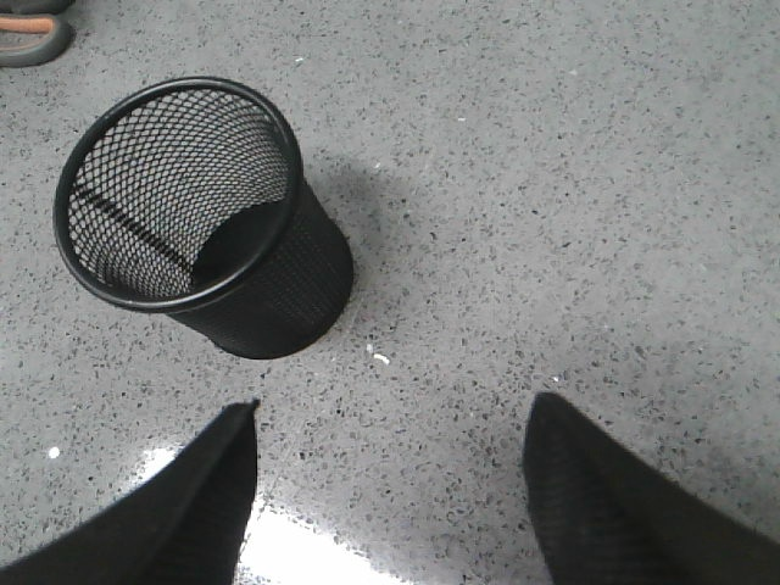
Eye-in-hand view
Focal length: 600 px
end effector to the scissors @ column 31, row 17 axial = 31.0 centimetres
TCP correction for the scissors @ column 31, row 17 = Left: 22.2 centimetres, up: 9.2 centimetres
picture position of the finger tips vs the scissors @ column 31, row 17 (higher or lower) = Lower
